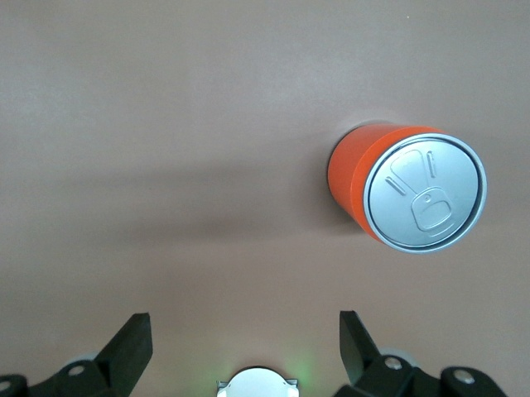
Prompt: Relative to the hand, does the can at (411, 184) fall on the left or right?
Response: Right

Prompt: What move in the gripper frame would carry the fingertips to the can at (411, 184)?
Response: 0.201 metres right, 0.051 metres up, 0.259 metres forward

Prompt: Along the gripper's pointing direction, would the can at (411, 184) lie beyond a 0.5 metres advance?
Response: No

